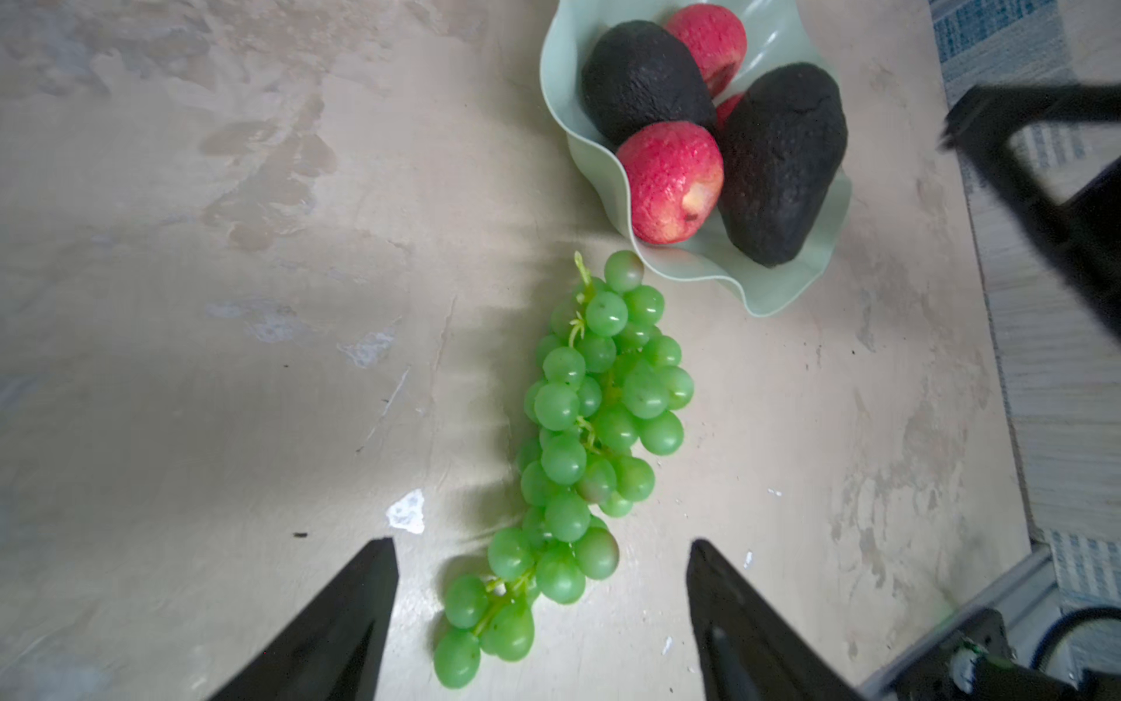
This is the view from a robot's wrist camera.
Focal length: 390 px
The avocado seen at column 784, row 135 would end up on which side, left or right, if the picture were turned through 180°?
=> left
With pixel columns counted from the left edge, is the avocado's column minus the centre column negative or positive?
=> positive
Within the frame, could more equal-width items be lined up side by side to the left of the pale green fruit bowl seen at column 784, row 33 than to its right?
=> yes
Taking min over x of the image's centre point and the pale green fruit bowl seen at column 784, row 33, which would be picked, the object or the centre?
=> the centre
